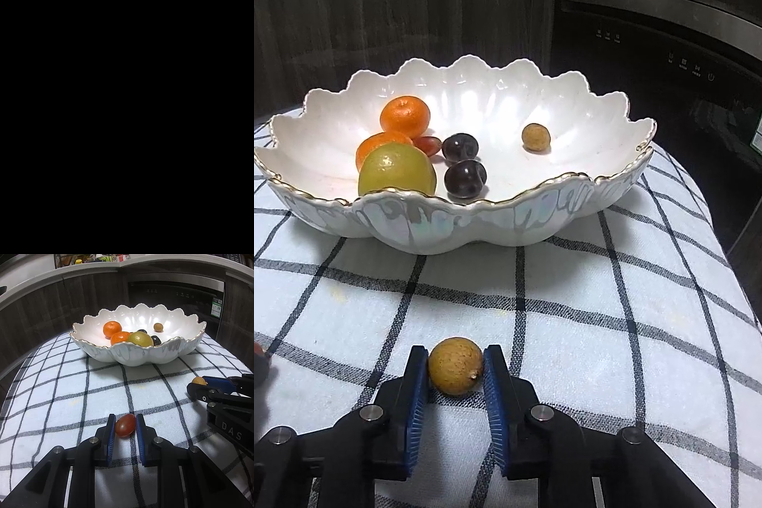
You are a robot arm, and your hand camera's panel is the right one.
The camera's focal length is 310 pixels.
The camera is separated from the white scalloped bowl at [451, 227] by 12.0 cm.
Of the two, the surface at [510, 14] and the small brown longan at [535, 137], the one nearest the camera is the small brown longan at [535, 137].
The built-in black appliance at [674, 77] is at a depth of 39.3 cm.
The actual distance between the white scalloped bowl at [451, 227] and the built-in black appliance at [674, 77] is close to 50.0 cm.
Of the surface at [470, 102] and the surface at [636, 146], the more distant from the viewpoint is the surface at [470, 102].
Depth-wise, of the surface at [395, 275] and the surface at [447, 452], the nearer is the surface at [447, 452].
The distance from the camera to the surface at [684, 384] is 12.7 cm.
